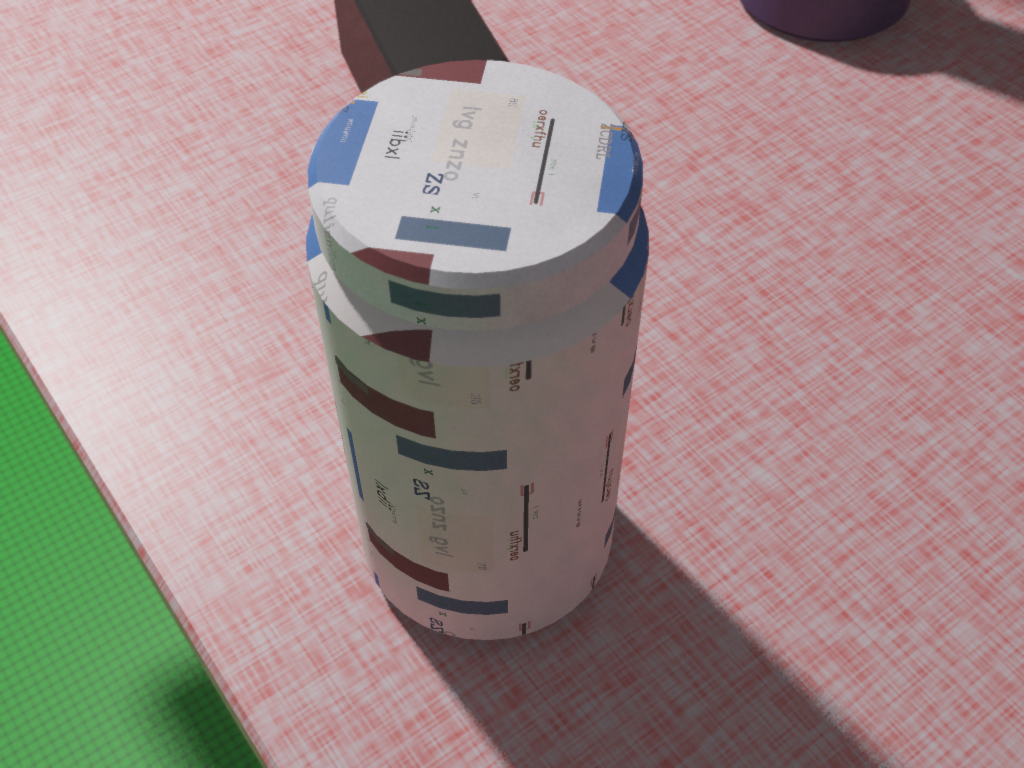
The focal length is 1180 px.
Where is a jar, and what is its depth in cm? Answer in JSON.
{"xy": [480, 334], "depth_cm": 21.5}
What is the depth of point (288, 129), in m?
0.437
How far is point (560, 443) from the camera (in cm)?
24.2
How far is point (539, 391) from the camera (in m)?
0.225
